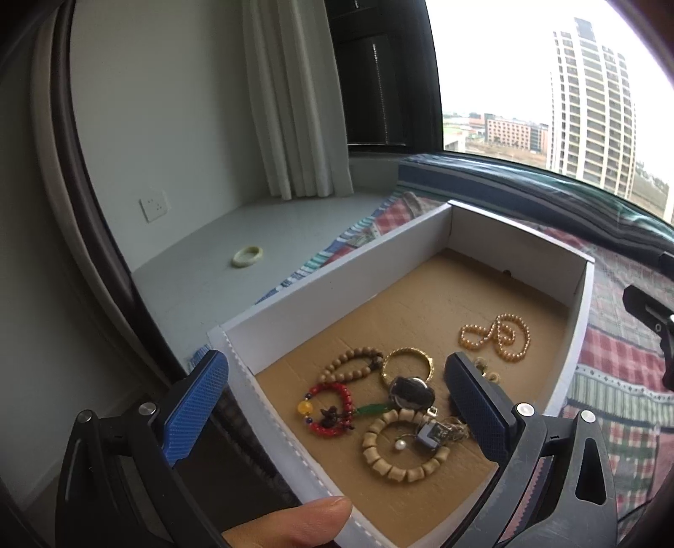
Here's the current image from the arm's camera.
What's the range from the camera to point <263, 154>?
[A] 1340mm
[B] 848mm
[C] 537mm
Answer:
B
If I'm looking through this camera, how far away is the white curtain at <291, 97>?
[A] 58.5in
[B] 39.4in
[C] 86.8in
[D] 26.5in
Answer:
D
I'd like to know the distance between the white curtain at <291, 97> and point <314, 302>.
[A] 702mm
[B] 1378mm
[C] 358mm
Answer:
A
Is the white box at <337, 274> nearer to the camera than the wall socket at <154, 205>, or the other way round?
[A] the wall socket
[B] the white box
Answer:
B
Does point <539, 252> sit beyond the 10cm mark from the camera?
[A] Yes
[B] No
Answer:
A
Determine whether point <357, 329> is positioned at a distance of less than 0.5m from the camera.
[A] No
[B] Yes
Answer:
B
